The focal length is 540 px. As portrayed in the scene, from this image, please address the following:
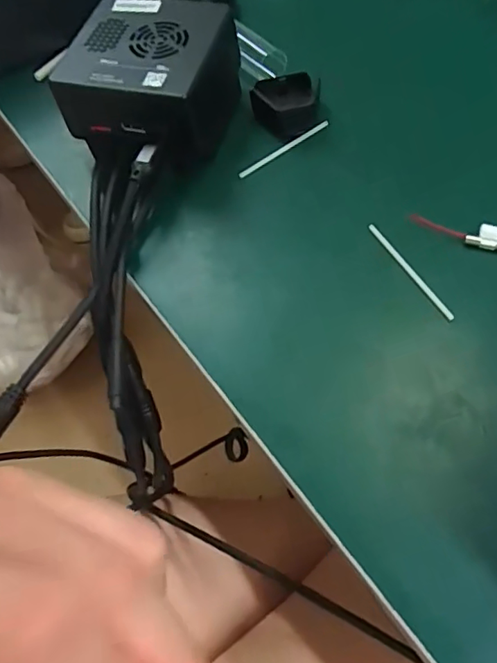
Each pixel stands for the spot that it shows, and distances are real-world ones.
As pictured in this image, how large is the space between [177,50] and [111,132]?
0.053 m

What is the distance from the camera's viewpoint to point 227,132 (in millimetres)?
300

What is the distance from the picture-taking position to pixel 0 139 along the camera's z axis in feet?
4.313

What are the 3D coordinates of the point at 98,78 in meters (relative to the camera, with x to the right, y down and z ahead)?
(-0.071, -0.120, 0.253)

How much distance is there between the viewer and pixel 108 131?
275 millimetres

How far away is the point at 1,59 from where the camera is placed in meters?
0.332

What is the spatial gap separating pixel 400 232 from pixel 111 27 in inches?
7.19

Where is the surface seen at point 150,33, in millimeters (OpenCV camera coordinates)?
(-49, -151, 266)

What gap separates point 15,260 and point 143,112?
717mm

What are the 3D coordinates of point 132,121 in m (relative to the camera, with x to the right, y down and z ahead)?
(-0.058, -0.106, 0.268)

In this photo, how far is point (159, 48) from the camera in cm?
26.3

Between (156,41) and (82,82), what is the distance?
0.140ft

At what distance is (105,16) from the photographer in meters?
0.277

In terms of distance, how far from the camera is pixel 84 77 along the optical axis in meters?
0.254

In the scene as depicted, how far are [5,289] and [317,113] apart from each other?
78.9 cm

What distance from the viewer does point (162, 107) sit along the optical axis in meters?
0.254

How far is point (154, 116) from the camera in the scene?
0.852 feet

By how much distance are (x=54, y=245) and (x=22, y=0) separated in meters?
0.742
